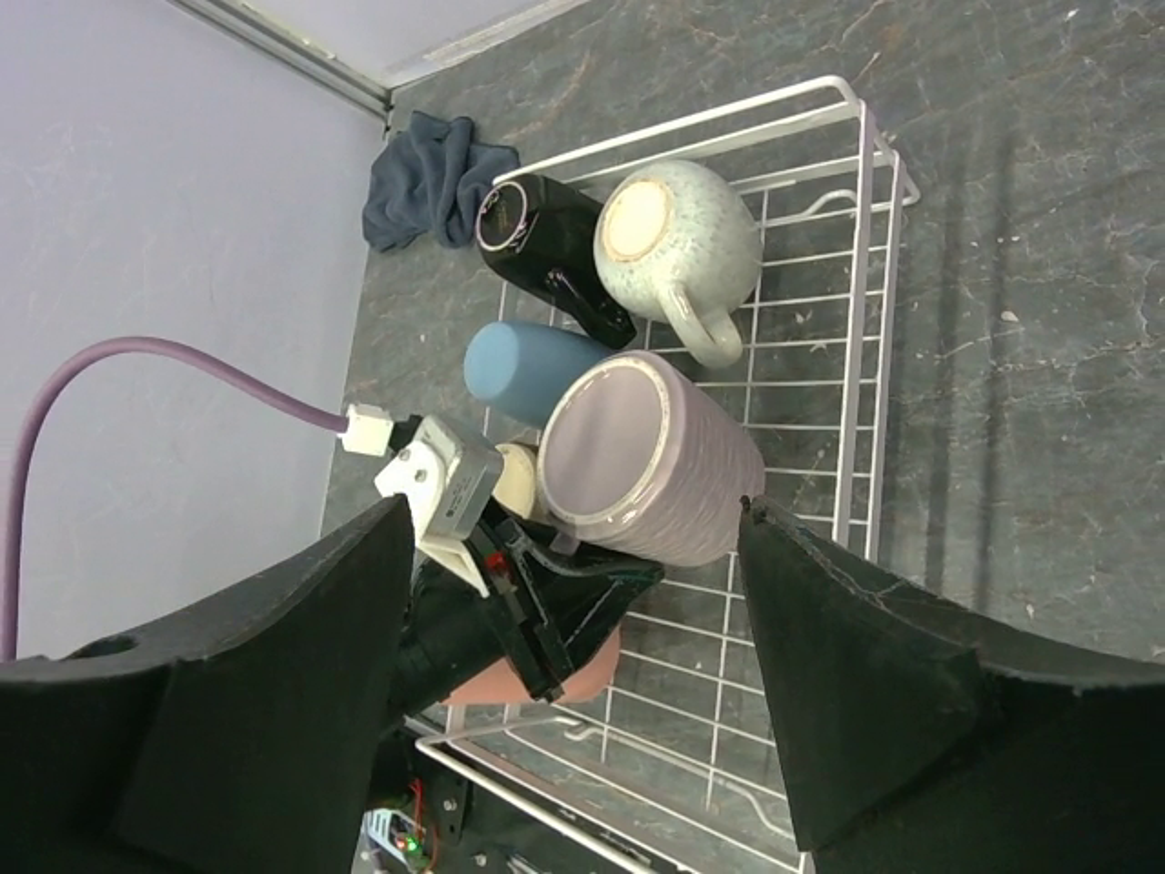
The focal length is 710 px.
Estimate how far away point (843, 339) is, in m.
0.453
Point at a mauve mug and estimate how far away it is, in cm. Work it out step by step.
Location: (648, 468)
Edges: (611, 546), (692, 385)
Size in pixels = sqrt((692 - 611)**2 + (546 - 385)**2) = 180 px
Real size ~ 8.6 cm
Distance = focal length * real size / size in pixels = 710 * 8.6 / 180 = 33.9 cm
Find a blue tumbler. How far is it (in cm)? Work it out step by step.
Location: (523, 365)
Edges: (508, 413), (551, 327)
Size in pixels = sqrt((551 - 508)**2 + (413 - 327)**2) = 96 px
Real size ~ 6.3 cm
Distance = focal length * real size / size in pixels = 710 * 6.3 / 96 = 46.6 cm
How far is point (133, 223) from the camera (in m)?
0.758
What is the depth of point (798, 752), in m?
0.110
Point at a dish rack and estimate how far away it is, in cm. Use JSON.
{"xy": [665, 769], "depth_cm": 49.6}
